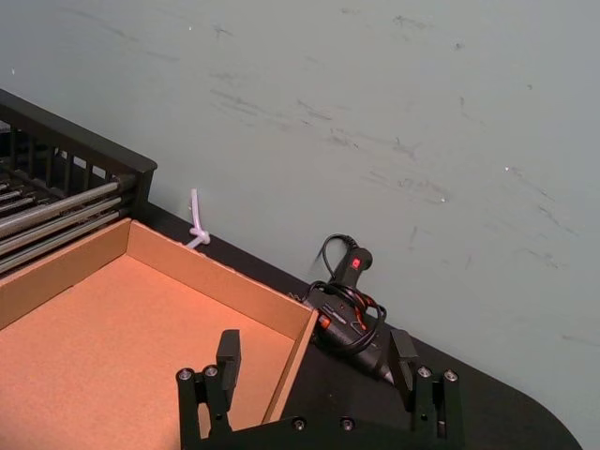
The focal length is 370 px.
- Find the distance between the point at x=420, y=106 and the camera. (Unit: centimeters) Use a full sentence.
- The point at x=420, y=106 appears at a camera distance of 34.6 cm.
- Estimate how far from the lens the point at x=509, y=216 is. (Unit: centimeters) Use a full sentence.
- The z-distance from the camera to the point at x=509, y=216 is 35.6 cm.
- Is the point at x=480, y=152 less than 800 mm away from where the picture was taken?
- Yes
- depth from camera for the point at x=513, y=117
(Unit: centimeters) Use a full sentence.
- In this image, the depth of the point at x=513, y=117 is roughly 32.6 cm.
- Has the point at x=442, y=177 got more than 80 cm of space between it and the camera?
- No
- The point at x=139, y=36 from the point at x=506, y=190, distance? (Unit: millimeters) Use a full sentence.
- Between the point at x=139, y=36 and the point at x=506, y=190, the distance is 416 mm.
